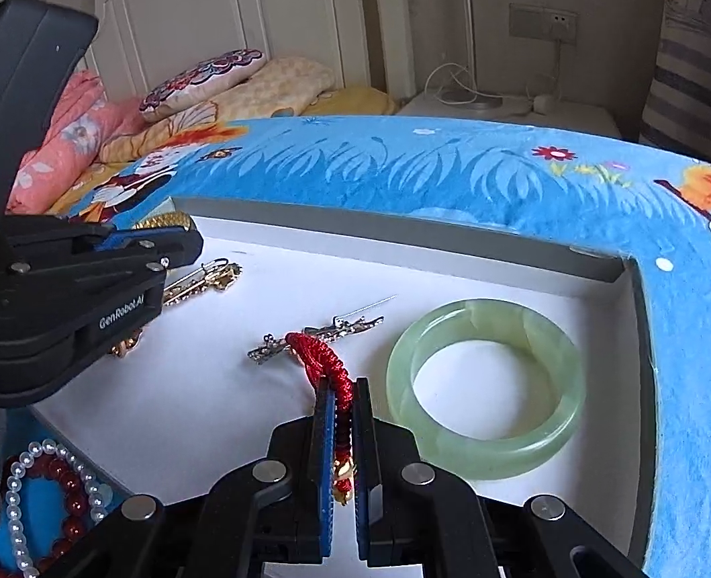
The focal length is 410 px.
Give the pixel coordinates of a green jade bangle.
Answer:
[486, 384]

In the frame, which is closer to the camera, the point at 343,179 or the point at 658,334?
the point at 658,334

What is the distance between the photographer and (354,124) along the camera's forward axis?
412 mm

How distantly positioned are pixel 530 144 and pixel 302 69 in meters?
0.868

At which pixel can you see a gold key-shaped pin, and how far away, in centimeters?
[211, 280], 22.1 centimeters

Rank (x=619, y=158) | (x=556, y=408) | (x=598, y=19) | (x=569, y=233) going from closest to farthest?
1. (x=556, y=408)
2. (x=569, y=233)
3. (x=619, y=158)
4. (x=598, y=19)

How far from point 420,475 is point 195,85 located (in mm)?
1023

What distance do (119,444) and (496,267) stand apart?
7.81 inches

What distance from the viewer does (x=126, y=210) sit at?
0.339 meters

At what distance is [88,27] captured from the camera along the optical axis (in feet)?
0.236

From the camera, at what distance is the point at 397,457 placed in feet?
0.276

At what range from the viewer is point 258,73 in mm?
971

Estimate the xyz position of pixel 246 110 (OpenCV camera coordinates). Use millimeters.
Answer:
(-241, -401, 849)

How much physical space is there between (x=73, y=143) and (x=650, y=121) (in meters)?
1.381

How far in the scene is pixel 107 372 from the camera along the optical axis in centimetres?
18.8

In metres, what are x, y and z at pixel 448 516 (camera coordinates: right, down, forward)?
(0.017, 0.040, 0.064)

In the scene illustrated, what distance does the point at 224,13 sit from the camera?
3.413 ft

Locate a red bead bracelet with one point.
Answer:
(36, 485)

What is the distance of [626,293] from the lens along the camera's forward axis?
160 mm

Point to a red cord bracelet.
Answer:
[321, 361]

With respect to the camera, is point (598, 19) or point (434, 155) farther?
point (598, 19)
